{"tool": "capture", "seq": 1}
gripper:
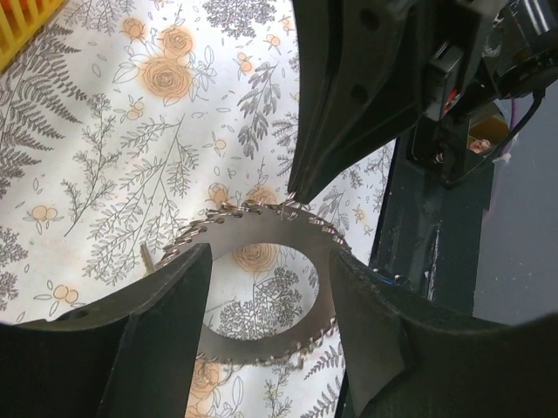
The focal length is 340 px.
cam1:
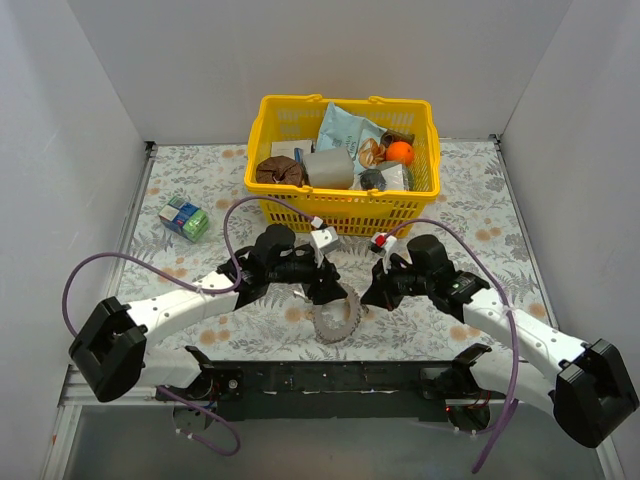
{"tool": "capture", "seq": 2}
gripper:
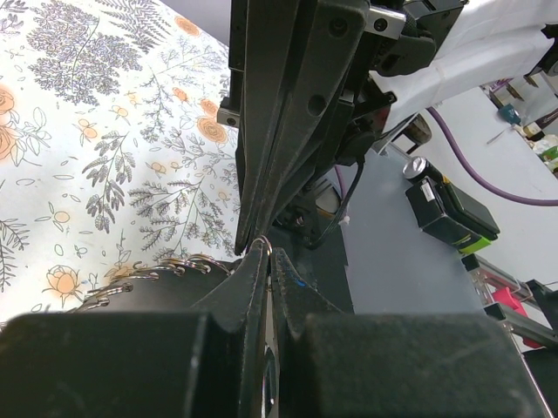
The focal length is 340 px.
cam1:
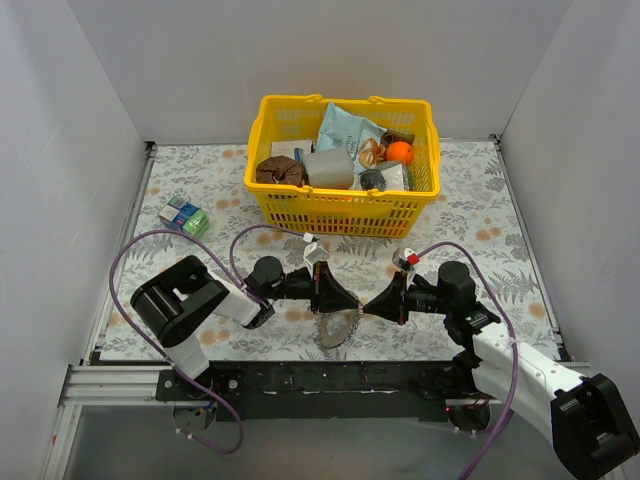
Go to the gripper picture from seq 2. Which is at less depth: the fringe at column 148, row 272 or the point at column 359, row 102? the fringe at column 148, row 272
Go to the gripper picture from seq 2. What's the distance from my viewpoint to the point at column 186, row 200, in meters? 0.31 meters
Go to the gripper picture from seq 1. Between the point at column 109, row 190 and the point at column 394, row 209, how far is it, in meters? 0.26 meters
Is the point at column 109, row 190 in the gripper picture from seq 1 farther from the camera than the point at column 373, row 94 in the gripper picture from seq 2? no
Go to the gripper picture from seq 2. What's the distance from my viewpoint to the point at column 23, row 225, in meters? 0.21 meters
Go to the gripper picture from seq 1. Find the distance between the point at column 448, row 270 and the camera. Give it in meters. 0.35 meters
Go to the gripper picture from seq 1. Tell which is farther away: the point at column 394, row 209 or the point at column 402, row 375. the point at column 394, row 209
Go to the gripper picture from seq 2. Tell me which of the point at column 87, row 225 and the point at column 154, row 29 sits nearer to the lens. the point at column 87, row 225
